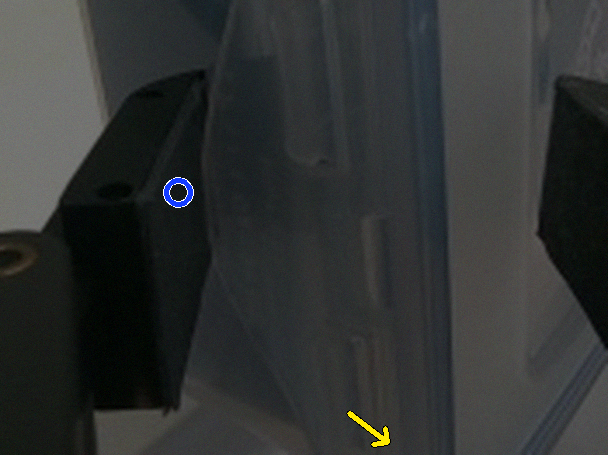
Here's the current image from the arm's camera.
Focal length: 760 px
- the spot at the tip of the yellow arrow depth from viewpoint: 0.128 m.
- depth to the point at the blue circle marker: 0.092 m.
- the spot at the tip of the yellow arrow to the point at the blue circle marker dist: 0.061 m.
